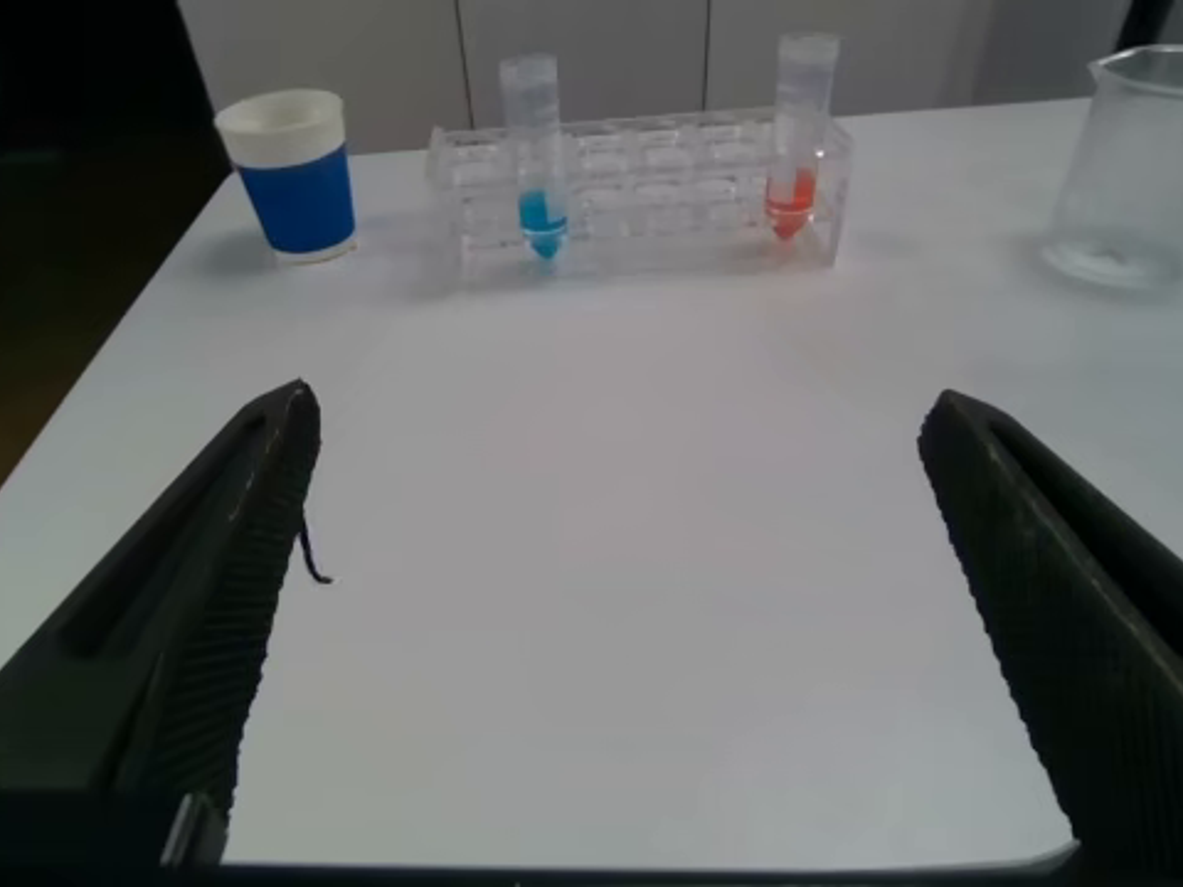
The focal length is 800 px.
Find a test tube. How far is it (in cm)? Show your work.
Position in the image: (528, 72)
Opposite edges: (527, 58), (546, 256)
Size in the image = sqrt((546 - 527)^2 + (256 - 58)^2) = 199 px
Actual size: about 10.8 cm
Distance from the camera = focal length * actual size / size in the image = 800 * 10.8 / 199 = 43.4 cm
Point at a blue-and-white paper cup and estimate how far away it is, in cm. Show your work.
Position in the image: (282, 151)
Opposite edges: (276, 91), (295, 260)
Size in the image = sqrt((295 - 276)^2 + (260 - 91)^2) = 170 px
Actual size: about 10.9 cm
Distance from the camera = focal length * actual size / size in the image = 800 * 10.9 / 170 = 51.3 cm
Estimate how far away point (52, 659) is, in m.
0.072
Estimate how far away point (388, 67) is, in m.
1.261
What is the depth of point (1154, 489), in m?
0.325
